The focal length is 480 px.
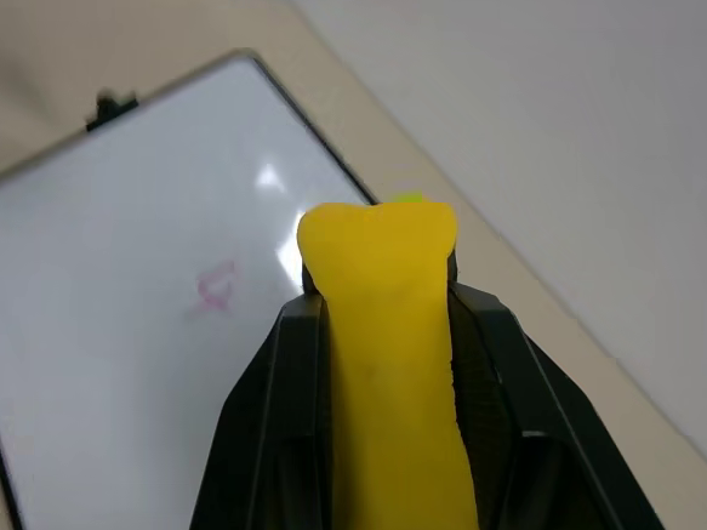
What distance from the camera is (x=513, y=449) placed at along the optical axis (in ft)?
0.204

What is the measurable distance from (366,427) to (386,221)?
4.2 centimetres

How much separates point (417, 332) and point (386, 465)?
23 millimetres

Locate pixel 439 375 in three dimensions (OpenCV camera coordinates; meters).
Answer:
(0.015, 0.019, 0.083)

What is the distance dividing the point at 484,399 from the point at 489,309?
0.017 meters

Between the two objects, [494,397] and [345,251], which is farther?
[345,251]

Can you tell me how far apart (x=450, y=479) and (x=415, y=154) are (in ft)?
0.855

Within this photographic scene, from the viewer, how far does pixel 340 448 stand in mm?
79

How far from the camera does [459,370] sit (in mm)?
81

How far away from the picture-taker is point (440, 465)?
7.9 cm

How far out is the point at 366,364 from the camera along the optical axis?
84 millimetres

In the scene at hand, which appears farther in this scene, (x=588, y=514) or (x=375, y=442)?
(x=375, y=442)

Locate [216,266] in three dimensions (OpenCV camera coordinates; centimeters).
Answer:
(-7.0, 0.1, 24.1)

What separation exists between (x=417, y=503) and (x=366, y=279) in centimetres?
3.9

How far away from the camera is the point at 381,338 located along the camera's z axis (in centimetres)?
8.6

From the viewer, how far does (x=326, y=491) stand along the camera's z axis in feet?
0.209

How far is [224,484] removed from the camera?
0.187 ft

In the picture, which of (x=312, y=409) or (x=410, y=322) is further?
(x=410, y=322)

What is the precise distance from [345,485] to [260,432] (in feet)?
0.079

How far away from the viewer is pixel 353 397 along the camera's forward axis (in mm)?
82

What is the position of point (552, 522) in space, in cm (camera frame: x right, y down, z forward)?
(2.6, 3.4, 6.3)
